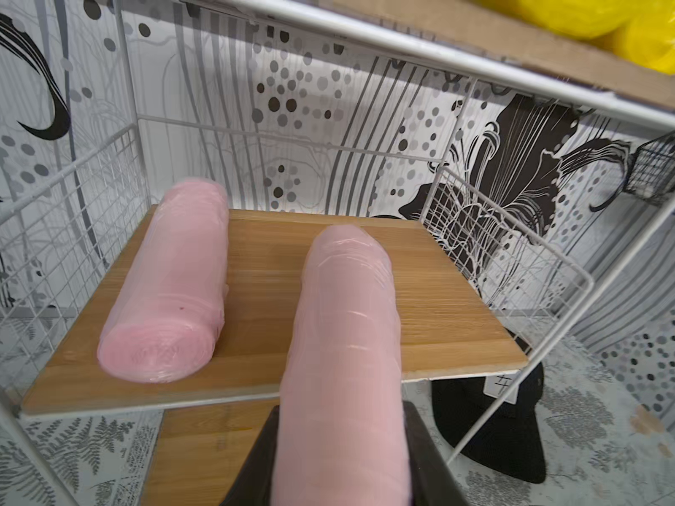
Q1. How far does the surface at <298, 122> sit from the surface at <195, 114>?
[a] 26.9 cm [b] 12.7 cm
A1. b

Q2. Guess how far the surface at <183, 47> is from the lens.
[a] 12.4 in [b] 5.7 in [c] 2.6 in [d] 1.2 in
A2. a

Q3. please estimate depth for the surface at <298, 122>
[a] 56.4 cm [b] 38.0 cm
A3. b

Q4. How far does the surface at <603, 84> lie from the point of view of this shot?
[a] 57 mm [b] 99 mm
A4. b

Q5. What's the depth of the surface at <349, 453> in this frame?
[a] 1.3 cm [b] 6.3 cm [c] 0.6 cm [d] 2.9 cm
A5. b

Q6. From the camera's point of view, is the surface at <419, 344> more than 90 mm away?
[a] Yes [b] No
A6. a

